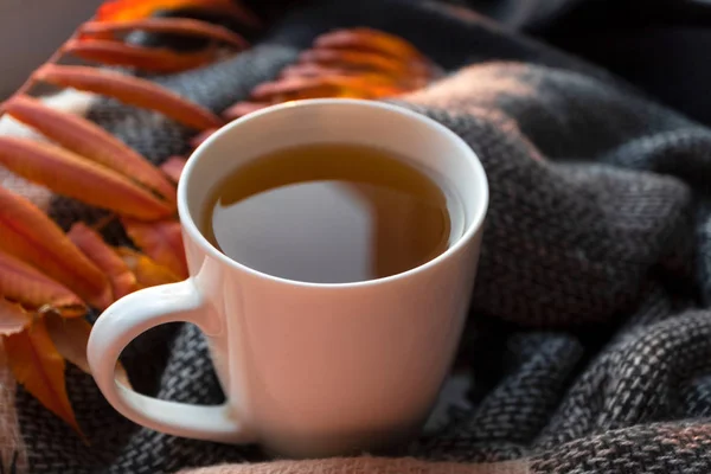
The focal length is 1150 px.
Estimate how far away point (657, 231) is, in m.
0.382
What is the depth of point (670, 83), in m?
0.514
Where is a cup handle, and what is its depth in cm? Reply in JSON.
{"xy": [134, 326], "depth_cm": 29.9}
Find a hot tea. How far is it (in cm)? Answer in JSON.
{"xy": [332, 215], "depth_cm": 36.2}
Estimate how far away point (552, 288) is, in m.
0.370
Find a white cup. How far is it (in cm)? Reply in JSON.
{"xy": [308, 327], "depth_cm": 29.3}
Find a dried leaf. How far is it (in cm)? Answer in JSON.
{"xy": [129, 93], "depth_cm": 39.9}
